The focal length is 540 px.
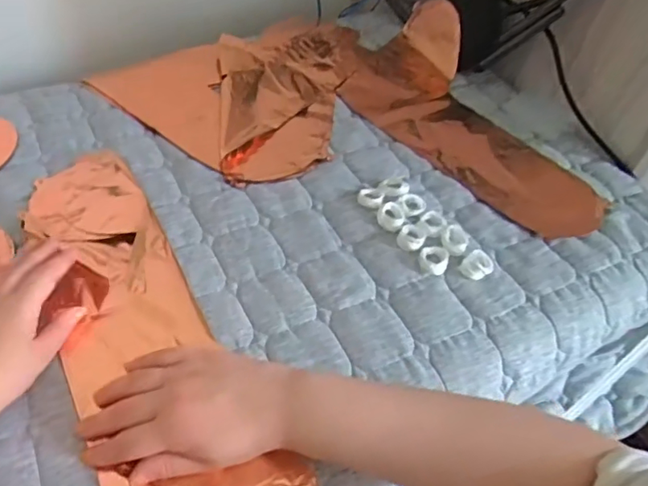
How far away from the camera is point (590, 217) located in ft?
2.033

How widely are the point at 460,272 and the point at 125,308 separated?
324 millimetres

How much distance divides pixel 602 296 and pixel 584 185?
14.8cm

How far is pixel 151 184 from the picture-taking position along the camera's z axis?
23.11 inches

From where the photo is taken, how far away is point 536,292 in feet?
1.811

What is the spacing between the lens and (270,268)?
1.760 feet

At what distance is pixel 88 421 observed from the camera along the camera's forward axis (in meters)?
0.411

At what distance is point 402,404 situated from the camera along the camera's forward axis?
40.2 cm

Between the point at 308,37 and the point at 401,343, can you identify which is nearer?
the point at 401,343

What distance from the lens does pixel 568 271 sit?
0.569 meters

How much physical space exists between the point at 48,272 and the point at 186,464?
0.209 metres

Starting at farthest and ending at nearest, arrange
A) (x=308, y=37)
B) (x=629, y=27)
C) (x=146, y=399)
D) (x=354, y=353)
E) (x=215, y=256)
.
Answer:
(x=308, y=37) > (x=629, y=27) > (x=215, y=256) > (x=354, y=353) > (x=146, y=399)

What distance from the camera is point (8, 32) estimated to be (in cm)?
74.3

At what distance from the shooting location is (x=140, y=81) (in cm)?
70.2

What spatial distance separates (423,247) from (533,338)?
0.128m

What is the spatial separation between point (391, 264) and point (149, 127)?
339 millimetres

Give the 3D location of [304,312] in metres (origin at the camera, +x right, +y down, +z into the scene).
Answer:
(-0.020, 0.065, 0.509)

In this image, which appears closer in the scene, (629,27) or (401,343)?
(401,343)

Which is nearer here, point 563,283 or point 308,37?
point 563,283

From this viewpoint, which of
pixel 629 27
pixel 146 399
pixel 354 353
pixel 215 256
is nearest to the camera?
pixel 146 399

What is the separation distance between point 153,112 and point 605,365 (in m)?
0.641

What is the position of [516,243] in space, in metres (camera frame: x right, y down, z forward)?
(0.196, -0.001, 0.587)

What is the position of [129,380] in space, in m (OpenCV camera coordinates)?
(-0.152, 0.107, 0.411)
